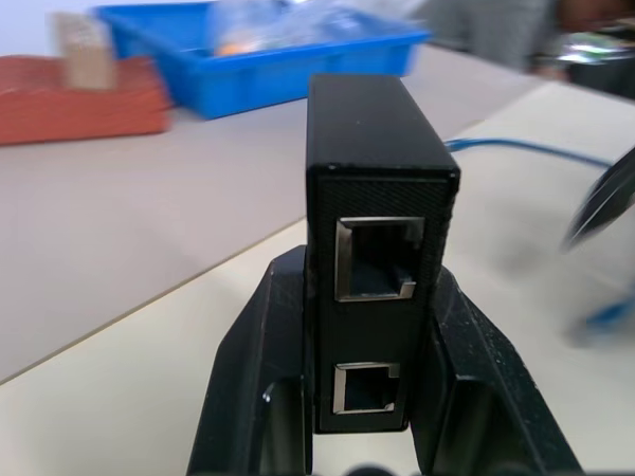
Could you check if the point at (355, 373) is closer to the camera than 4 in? Yes
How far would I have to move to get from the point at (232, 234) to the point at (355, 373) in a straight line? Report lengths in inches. 8.1 in
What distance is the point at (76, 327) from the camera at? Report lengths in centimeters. 19.7 cm
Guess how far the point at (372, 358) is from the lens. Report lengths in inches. 2.7 in
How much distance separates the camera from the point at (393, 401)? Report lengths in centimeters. 7.5 cm
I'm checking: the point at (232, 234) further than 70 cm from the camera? No
